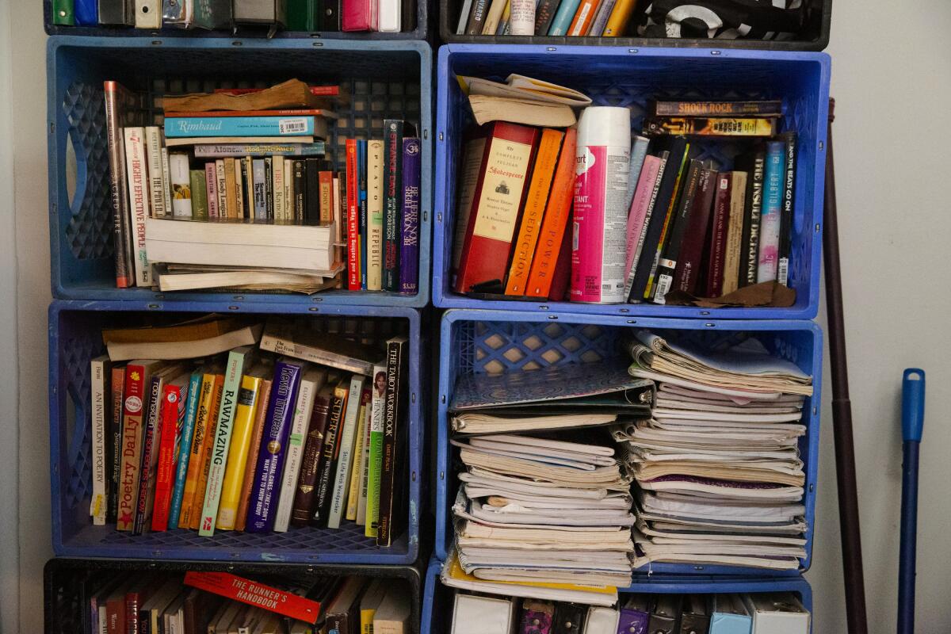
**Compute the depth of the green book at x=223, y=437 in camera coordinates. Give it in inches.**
It's roughly 46.6 inches from the lens.

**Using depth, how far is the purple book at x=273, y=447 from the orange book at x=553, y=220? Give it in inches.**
I get 18.2 inches.

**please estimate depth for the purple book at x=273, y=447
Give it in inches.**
It's about 46.9 inches away.

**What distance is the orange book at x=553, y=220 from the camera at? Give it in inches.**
Its depth is about 45.1 inches.

